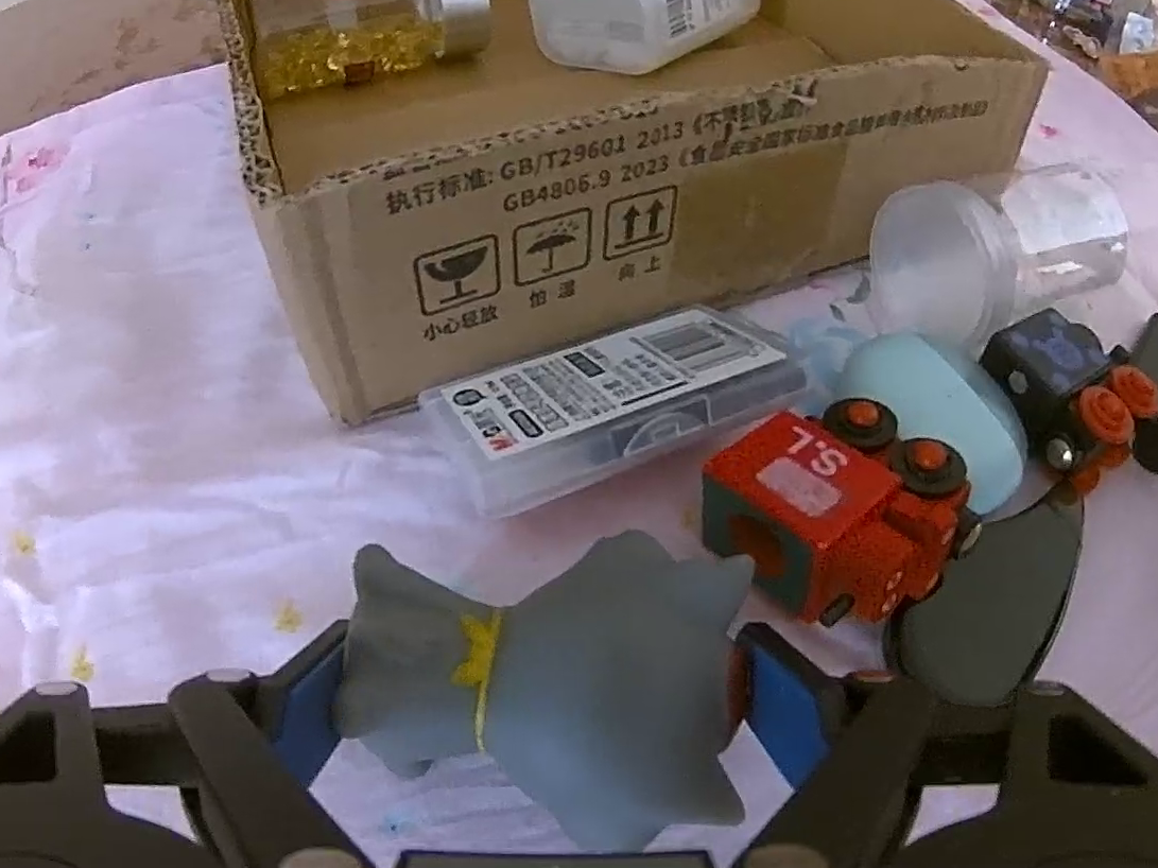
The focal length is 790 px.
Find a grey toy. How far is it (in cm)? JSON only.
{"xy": [606, 691], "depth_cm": 12.2}
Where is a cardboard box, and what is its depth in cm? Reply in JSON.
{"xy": [459, 217], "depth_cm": 16.7}
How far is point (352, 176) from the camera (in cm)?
15.0
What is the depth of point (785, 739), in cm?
10.9
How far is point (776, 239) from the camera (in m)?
0.22
